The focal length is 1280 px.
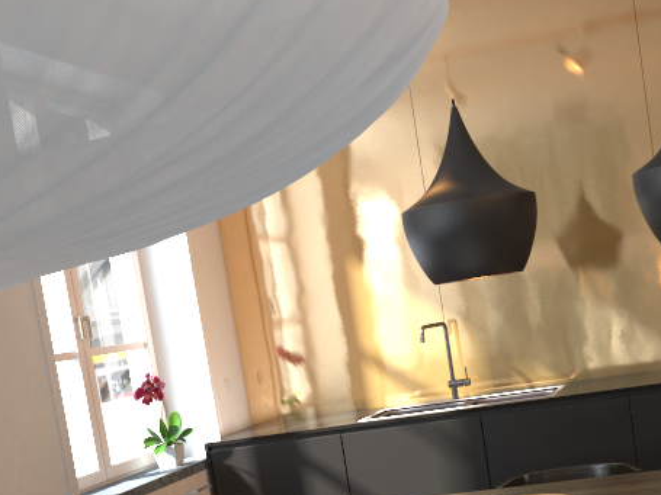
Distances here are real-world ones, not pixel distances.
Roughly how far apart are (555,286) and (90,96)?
541 centimetres

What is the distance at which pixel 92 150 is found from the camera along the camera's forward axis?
33.5 inches

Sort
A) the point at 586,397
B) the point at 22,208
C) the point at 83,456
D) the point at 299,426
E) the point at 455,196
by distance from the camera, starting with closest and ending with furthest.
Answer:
the point at 22,208 < the point at 455,196 < the point at 586,397 < the point at 299,426 < the point at 83,456

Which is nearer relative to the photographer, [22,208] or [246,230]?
[22,208]

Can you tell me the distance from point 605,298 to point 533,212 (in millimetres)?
2255

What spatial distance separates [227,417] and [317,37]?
5.38 m

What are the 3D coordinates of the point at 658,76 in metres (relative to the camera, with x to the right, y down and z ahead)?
(1.48, -0.77, 5.93)

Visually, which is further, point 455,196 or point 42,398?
point 42,398

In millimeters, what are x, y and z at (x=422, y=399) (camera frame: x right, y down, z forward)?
(445, 738, 6218)

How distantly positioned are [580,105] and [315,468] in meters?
2.06

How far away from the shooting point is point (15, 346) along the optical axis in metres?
4.43

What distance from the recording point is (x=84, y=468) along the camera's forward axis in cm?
2505

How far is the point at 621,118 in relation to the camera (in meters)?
5.98

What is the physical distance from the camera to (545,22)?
608 centimetres

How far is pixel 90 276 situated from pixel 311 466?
4972 centimetres

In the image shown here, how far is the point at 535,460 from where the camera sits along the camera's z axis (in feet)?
17.6

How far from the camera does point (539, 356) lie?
19.9 ft

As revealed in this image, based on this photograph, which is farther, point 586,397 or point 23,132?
point 586,397

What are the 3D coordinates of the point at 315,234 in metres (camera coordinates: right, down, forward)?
(-0.07, -0.06, 6.37)

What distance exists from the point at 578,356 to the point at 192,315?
1823 millimetres

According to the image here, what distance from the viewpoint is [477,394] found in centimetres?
614

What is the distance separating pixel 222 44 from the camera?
82 cm

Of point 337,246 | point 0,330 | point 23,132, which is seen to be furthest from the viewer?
point 337,246
